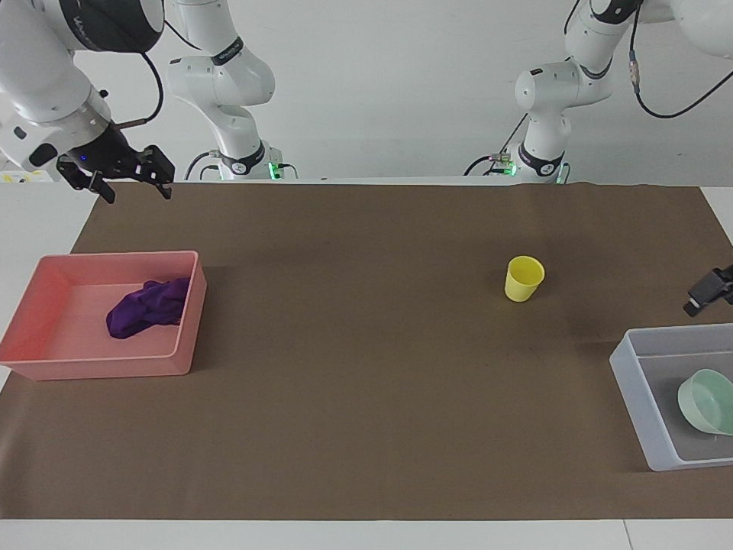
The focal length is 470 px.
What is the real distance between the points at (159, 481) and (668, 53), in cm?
193.9
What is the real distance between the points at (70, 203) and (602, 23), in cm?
129.0
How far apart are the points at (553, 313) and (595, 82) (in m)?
0.549
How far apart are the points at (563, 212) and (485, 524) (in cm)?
75.8
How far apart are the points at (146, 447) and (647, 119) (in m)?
1.995
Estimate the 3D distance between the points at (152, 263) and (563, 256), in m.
0.918
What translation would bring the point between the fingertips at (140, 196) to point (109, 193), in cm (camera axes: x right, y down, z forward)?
-4.0, -0.2, -1.5
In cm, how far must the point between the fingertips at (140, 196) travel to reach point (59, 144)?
19.3
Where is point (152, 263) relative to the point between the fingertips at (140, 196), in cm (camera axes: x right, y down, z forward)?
-9.7, 10.3, 23.2
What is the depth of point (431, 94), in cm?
172.2
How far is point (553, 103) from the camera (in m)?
1.134
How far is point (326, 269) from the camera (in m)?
1.081
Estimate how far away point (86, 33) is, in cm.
52.9
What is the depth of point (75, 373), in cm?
87.4
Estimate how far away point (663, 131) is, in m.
1.913
